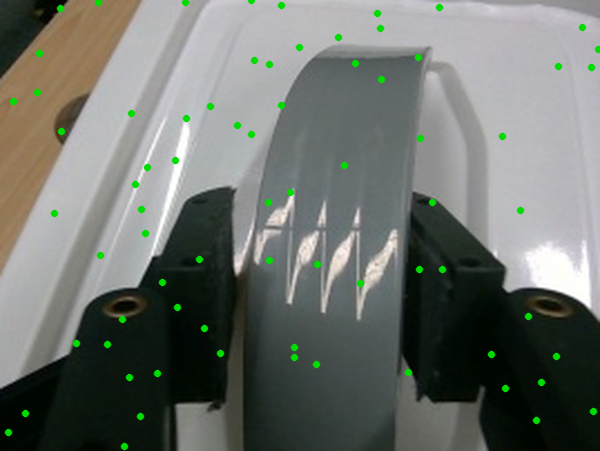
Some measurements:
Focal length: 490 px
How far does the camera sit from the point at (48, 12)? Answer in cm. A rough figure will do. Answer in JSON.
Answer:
{"estimate_cm": 136}
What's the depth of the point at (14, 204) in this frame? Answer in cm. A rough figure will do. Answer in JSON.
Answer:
{"estimate_cm": 28}
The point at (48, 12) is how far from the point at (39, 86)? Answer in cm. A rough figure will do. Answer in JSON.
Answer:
{"estimate_cm": 127}
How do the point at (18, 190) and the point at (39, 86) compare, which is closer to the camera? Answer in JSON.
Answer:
{"estimate": "point at (18, 190)"}
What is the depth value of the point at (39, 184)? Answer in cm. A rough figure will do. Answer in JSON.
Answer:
{"estimate_cm": 29}
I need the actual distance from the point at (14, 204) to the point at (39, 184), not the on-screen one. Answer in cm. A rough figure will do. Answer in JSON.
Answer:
{"estimate_cm": 2}
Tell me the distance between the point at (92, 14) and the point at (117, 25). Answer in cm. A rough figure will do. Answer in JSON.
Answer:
{"estimate_cm": 3}
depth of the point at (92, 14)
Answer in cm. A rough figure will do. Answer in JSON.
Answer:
{"estimate_cm": 36}
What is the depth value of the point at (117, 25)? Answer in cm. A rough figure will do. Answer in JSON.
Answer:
{"estimate_cm": 36}
